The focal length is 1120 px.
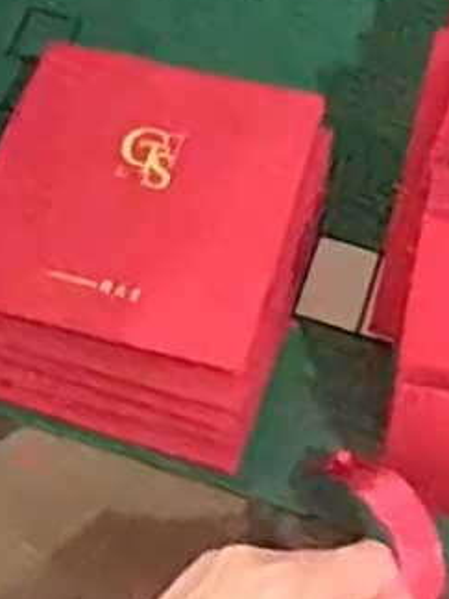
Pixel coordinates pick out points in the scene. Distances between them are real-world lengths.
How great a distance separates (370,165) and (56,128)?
15.8 cm

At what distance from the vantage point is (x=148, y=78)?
1.715ft

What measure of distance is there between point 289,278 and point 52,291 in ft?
0.341

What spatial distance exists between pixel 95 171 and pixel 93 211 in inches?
0.74

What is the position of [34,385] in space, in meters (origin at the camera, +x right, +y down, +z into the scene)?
(-0.082, 0.036, 0.500)

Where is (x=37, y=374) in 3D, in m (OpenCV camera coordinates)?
(-0.081, 0.031, 0.500)

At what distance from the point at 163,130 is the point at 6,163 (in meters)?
0.072

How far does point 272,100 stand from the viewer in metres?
0.509

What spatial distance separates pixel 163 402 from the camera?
19.37 inches

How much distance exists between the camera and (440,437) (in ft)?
1.579

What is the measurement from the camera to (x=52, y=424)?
1.666ft

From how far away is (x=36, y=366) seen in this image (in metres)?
0.499

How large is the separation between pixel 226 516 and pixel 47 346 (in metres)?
0.106

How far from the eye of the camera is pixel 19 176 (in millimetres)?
506

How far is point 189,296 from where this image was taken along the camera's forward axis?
487 millimetres

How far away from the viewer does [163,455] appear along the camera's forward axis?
1.638 ft

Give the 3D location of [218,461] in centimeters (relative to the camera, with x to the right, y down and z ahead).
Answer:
(-0.2, 6.8, 49.3)
